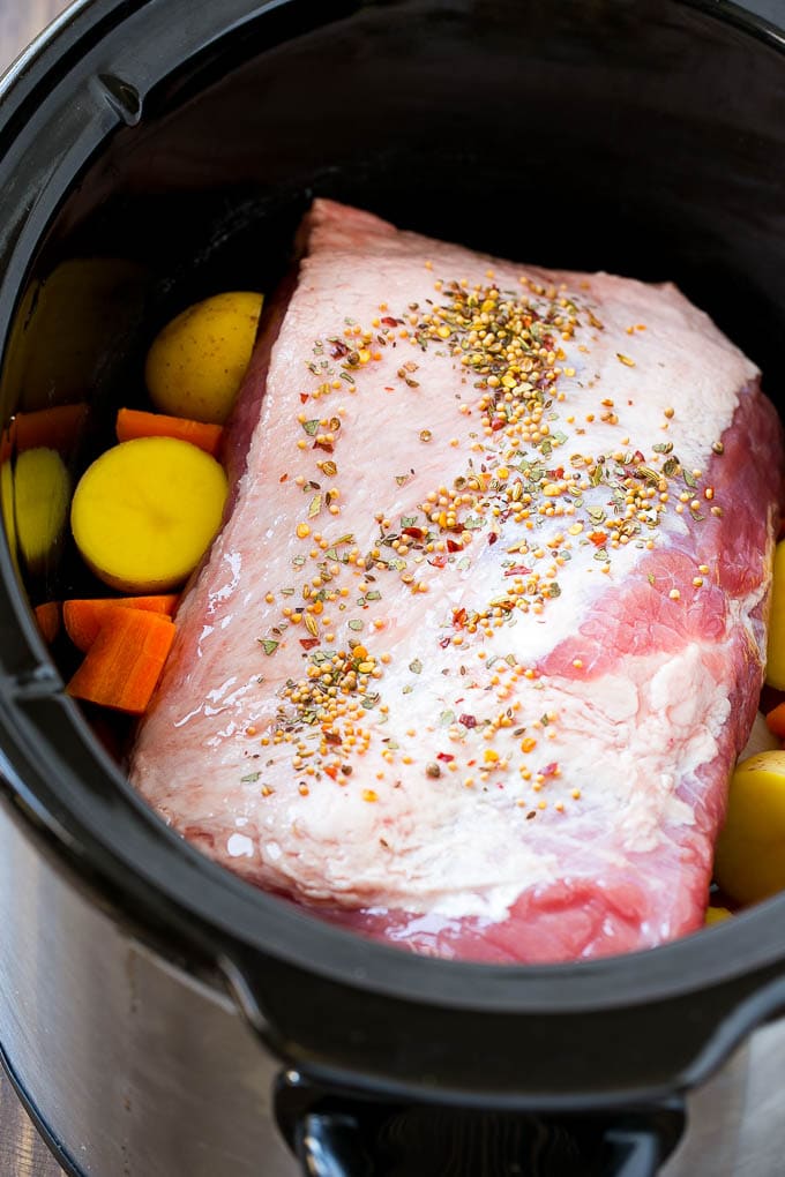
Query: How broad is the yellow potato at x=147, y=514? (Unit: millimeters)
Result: about 49 millimetres
